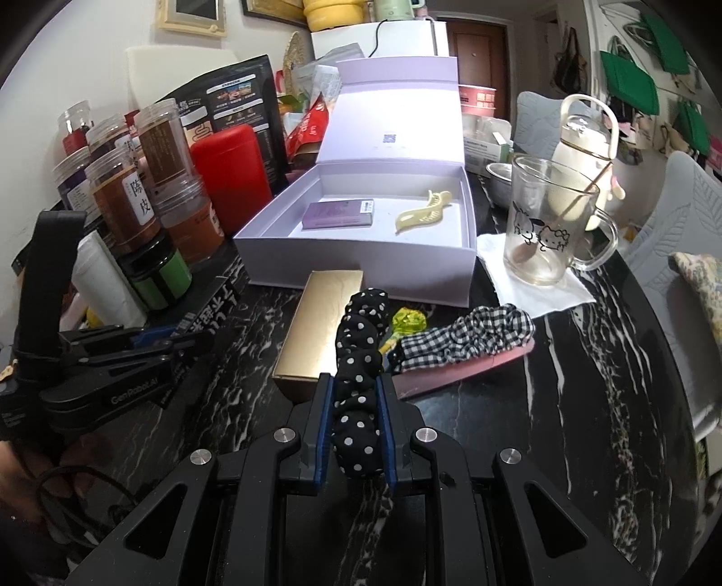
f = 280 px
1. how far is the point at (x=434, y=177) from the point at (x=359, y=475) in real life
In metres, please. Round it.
Roughly 0.38 m in a straight line.
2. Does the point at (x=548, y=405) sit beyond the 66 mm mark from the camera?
Yes
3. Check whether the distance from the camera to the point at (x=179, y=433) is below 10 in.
Yes
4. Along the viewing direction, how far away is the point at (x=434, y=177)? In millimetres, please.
The point at (x=434, y=177) sits about 355 mm away.
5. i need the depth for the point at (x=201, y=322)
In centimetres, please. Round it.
Approximately 20 cm.
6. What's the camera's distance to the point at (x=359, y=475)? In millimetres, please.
Estimated at 95 mm.
